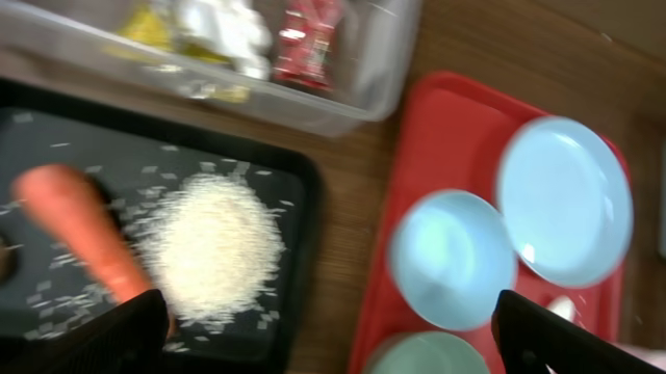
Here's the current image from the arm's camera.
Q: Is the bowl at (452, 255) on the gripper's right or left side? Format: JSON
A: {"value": "right"}
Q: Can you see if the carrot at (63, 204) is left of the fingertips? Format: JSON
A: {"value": true}
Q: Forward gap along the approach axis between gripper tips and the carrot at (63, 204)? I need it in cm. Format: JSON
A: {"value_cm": 12.9}
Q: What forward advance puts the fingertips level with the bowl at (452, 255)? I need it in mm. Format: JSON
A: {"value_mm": 203}
